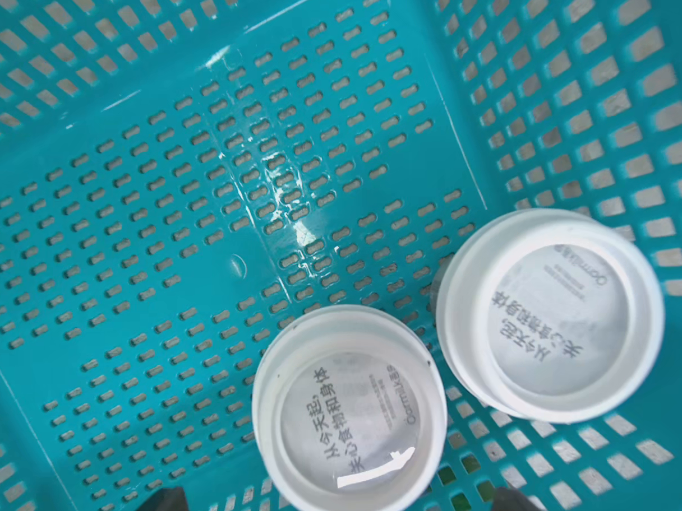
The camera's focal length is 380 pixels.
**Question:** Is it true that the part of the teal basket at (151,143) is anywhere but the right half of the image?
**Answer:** Yes

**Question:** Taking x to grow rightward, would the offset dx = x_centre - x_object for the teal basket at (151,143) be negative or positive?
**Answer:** Positive

